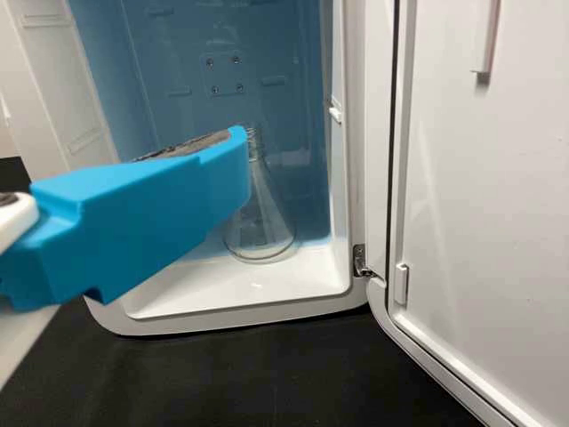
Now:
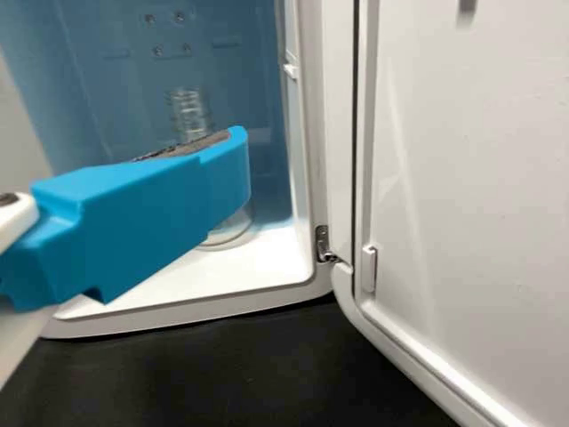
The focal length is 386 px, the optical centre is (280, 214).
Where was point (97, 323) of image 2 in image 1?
[161, 323]
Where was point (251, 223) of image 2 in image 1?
[293, 240]
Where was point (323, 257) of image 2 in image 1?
[359, 272]
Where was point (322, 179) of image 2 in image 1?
[360, 204]
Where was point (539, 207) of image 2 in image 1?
[543, 235]
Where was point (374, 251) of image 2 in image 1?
[406, 268]
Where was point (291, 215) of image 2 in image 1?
[329, 233]
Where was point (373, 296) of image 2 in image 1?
[405, 309]
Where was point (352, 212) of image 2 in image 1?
[387, 233]
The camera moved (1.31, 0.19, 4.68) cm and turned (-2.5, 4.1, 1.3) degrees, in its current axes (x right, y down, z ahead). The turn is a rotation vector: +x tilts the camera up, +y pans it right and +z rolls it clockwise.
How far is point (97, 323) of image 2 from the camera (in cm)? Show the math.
Match in image 1: (161, 323)
Lens distortion: small
Without the rotation = (161, 323) rotated by (2.5, -4.1, -1.3) degrees = (134, 310)
Shift in x = 134 - 97 = 37 px
Pixels from centre = 134 - 280 = -146 px
Depth = (focal length × move right - pixels from centre × move ahead) / shift = (386 × 1.31 - (-146) × 4.68) / 37 = (505.66 - (-683.28)) / 37 = 1188.94 / 37 = 32.1 cm
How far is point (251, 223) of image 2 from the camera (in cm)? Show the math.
Match in image 1: (293, 240)
Lens distortion: small
Without the rotation = (293, 240) rotated by (2.5, -4.1, -1.3) degrees = (266, 223)
Shift in x = 266 - 251 = 15 px
Pixels from centre = 266 - 280 = -14 px
Depth = (focal length × move right - pixels from centre × move ahead) / shift = (386 × 1.31 - (-14) × 4.68) / 15 = (505.66 - (-65.52)) / 15 = 571.18 / 15 = 38.1 cm
